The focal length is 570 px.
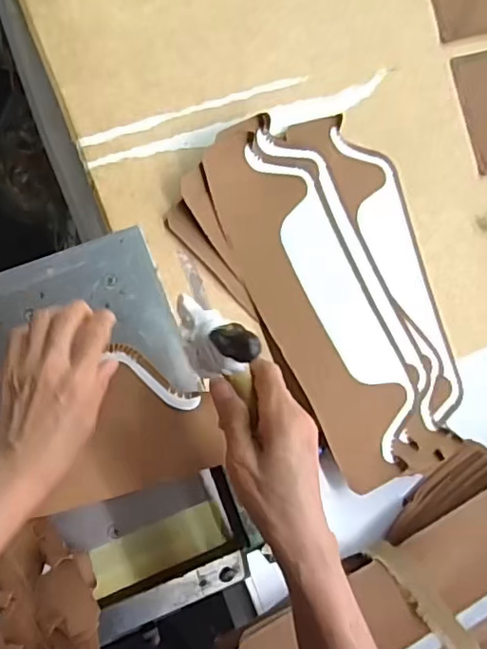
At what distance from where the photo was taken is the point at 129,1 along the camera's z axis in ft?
2.218

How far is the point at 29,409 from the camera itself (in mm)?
369

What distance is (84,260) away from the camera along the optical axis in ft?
1.566

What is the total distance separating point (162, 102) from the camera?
0.659 m

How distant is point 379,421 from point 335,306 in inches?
5.39

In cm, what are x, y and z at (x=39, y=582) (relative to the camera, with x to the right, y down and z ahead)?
(-14.9, 18.9, 37.4)

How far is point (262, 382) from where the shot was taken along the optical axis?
393 mm

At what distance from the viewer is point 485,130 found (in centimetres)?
80.1

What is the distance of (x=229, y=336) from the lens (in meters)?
0.384

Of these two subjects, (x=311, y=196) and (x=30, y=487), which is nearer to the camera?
(x=30, y=487)

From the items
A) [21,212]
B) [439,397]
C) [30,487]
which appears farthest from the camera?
[21,212]

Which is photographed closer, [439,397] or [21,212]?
[439,397]

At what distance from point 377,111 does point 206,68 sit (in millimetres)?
212

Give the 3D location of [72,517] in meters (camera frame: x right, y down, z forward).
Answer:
(-0.139, 0.158, 0.427)

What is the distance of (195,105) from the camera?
0.670m

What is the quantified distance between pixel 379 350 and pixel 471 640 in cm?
31.0

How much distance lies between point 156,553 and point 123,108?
0.471m

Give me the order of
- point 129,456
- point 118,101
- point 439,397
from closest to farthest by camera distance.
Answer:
point 129,456
point 118,101
point 439,397

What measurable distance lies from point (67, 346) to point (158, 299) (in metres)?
0.124

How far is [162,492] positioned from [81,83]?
45.3 centimetres

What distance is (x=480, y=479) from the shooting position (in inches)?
27.18

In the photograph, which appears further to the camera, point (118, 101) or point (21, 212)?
point (21, 212)

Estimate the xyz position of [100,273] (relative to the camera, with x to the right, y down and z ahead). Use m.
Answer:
(-0.126, -0.042, 0.480)
